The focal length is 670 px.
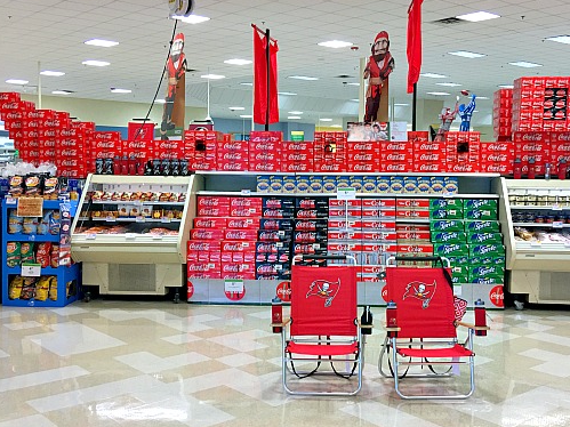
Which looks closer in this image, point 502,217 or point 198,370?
point 198,370

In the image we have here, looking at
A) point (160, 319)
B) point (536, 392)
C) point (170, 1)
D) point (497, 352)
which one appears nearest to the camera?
point (536, 392)

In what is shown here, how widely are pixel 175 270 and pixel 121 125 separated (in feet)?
66.3

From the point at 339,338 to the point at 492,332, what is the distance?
1649mm

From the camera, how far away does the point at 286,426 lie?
4.46m

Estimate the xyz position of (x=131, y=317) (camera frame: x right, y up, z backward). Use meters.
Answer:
(-1.72, -1.18, -7.70)

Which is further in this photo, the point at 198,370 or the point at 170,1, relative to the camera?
the point at 170,1

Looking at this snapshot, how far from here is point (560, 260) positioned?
7830mm

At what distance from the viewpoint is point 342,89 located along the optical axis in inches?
878

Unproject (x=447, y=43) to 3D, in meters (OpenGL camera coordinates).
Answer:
(3.27, 3.42, -13.43)

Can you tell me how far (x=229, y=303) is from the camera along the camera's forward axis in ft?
27.8

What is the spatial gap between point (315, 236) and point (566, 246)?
3.00 meters

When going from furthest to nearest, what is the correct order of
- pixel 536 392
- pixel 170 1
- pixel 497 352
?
1. pixel 170 1
2. pixel 497 352
3. pixel 536 392

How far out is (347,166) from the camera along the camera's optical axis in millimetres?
8625

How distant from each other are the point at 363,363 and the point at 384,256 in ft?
9.37

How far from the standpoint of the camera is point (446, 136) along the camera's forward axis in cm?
854

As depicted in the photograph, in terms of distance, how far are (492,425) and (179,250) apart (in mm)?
4780

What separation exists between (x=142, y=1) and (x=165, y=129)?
2.18m

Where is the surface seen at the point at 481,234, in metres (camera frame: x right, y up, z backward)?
(2.38, -0.26, -8.07)

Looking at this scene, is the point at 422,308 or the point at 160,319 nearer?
the point at 422,308

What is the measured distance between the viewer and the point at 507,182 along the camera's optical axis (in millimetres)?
8256

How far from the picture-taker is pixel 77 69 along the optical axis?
58.2 ft

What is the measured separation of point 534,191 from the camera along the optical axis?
8.23 metres
